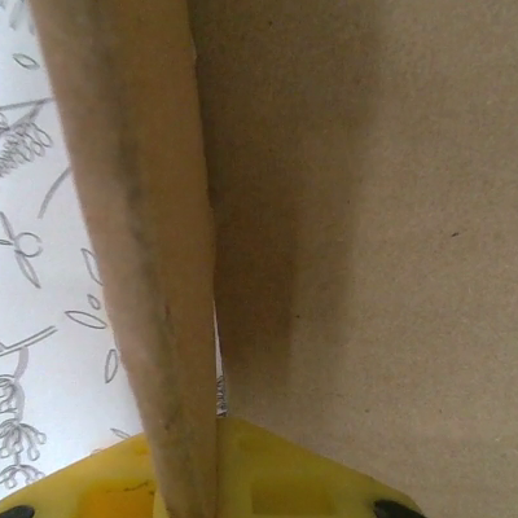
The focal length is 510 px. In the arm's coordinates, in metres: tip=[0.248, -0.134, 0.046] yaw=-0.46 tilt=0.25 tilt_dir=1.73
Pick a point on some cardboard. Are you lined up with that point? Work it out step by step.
Cardboard: pixel (404, 102)
Spot straight below the gripper: (220, 377)
Offset right in the picture: about 0.036 m
Offset up in the picture: about 0.062 m
Picture right, in the arm's axes = (cos(yaw), sin(yaw)) = (cos(-0.46), sin(-0.46)) = (0.896, -0.444)
Picture up, in the arm's axes = (-sin(yaw), cos(yaw)) = (0.444, 0.896)
Move = offset right * picture right + offset up * picture up = 0.036 * (0.896, -0.444) + 0.062 * (0.444, 0.896) = (0.060, 0.040) m
New position = tip + move = (0.248, -0.134) + (0.060, 0.040) = (0.308, -0.094) m
Length of the move = sqrt(0.060^2 + 0.040^2) = 0.072 m
Lined up (within 0.02 m)? 0.072 >= 0.02, so no
